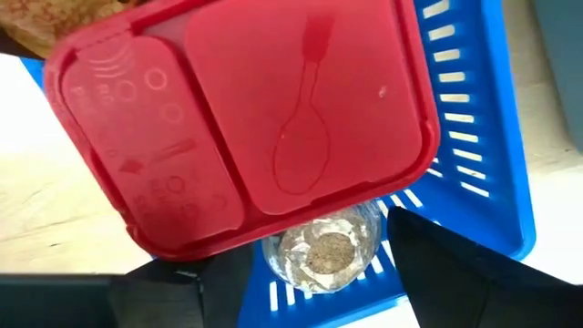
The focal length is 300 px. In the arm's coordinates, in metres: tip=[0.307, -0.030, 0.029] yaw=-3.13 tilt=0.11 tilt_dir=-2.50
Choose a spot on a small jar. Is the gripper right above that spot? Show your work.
Small jar: at (323, 251)
Going straight down, the gripper lands at: (321, 218)
Gap right in the picture ≈ -0.003 m
Gap up in the picture ≈ 0.001 m
Picture right, in the arm's axes = (cos(yaw), sin(yaw)) = (cos(-3.13), sin(-3.13)) = (-1.000, -0.012)
Picture up, in the arm's axes = (-sin(yaw), cos(yaw)) = (0.012, -1.000)
Move = gap right * picture right + gap up * picture up = -0.003 * (-1.000, -0.012) + 0.001 * (0.012, -1.000) = (0.003, -0.001) m
Target = tip + move = (0.307, -0.030) + (0.003, -0.001) = (0.310, -0.031) m
Length of the move = sqrt(0.003^2 + (-0.001)^2) = 0.003 m
Lined up (within 0.02 m)? 0.003 < 0.02, so yes
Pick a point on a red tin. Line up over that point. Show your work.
Red tin: at (247, 119)
Going straight down, the gripper lands at: (321, 218)
Gap right in the picture ≈ -0.022 m
Gap up in the picture ≈ 0.042 m
Picture right, in the arm's axes = (cos(yaw), sin(yaw)) = (cos(-3.13), sin(-3.13)) = (-1.000, -0.012)
Picture up, in the arm's axes = (-sin(yaw), cos(yaw)) = (0.012, -1.000)
Move = gap right * picture right + gap up * picture up = -0.022 * (-1.000, -0.012) + 0.042 * (0.012, -1.000) = (0.023, -0.042) m
Target = tip + move = (0.307, -0.030) + (0.023, -0.042) = (0.330, -0.072) m
Length of the move = sqrt(0.023^2 + (-0.042)^2) = 0.048 m
Already lined up (within 0.02 m)? 0.048 >= 0.02, so no
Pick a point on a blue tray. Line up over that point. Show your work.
Blue tray: at (483, 173)
Going straight down, the gripper lands at: (321, 218)
Gap right in the picture ≈ 0.051 m
Gap up in the picture ≈ 0.019 m
Picture right, in the arm's axes = (cos(yaw), sin(yaw)) = (cos(-3.13), sin(-3.13)) = (-1.000, -0.012)
Picture up, in the arm's axes = (-sin(yaw), cos(yaw)) = (0.012, -1.000)
Move = gap right * picture right + gap up * picture up = 0.051 * (-1.000, -0.012) + 0.019 * (0.012, -1.000) = (-0.051, -0.020) m
Target = tip + move = (0.307, -0.030) + (-0.051, -0.020) = (0.256, -0.050) m
Length of the move = sqrt((-0.051)^2 + (-0.020)^2) = 0.055 m
Already lined up (within 0.02 m)? 0.055 >= 0.02, so no
